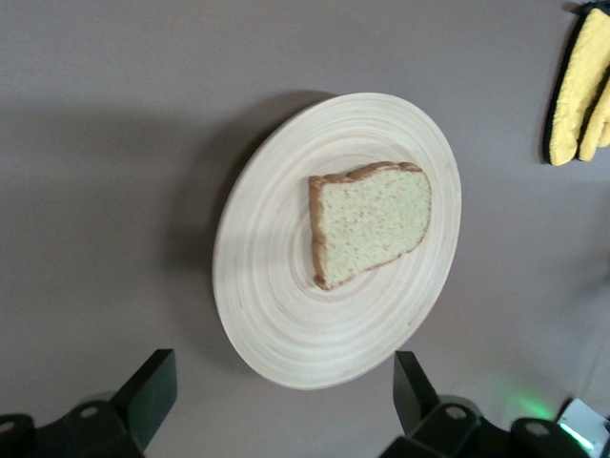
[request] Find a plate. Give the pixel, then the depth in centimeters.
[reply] column 286, row 316, 37.0 cm
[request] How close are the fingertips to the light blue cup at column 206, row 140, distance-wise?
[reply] There isn't a light blue cup in this view.
